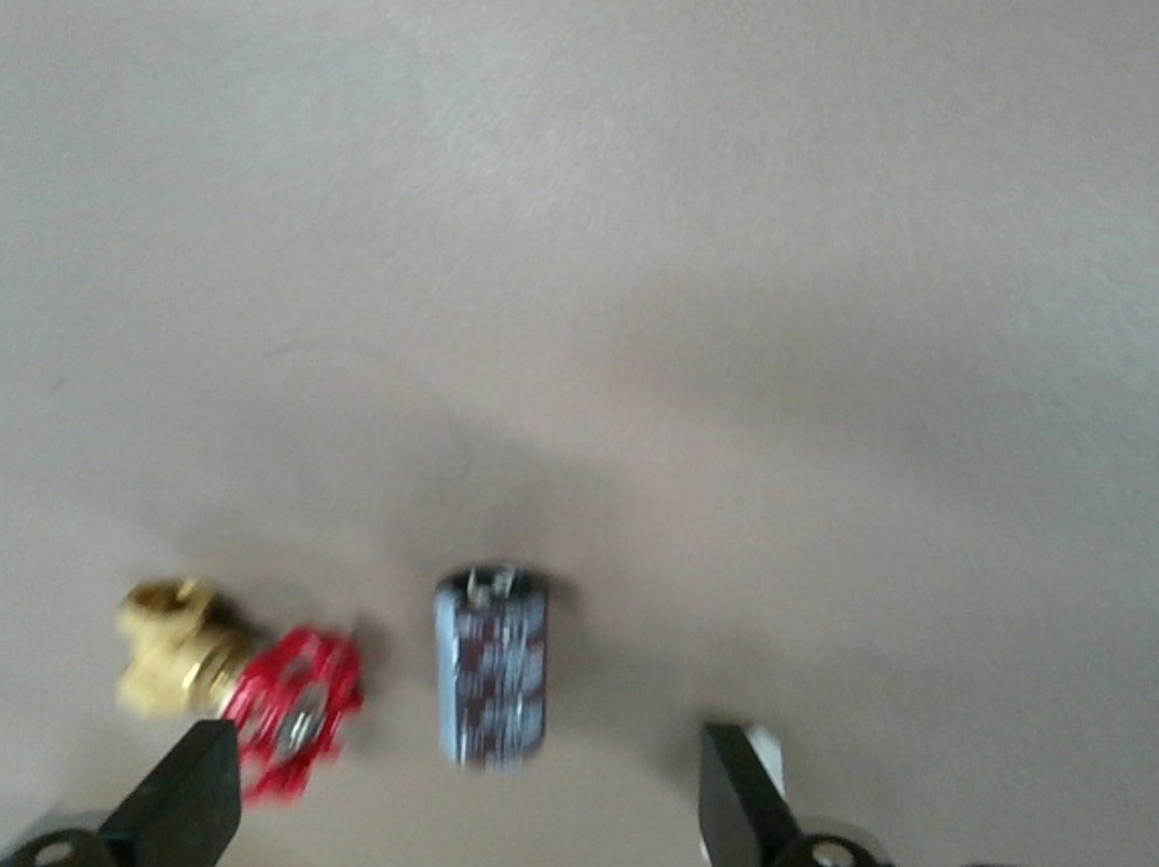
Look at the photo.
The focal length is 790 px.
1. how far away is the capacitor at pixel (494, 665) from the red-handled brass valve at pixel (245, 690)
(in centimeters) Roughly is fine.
Approximately 6 centimeters.
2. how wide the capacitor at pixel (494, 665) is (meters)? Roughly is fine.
Approximately 0.03 meters.
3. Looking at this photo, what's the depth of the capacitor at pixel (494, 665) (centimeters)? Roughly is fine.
Approximately 20 centimeters.
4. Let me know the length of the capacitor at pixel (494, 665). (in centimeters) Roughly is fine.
Approximately 5 centimeters.
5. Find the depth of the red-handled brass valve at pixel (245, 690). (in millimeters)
Approximately 198 millimeters.
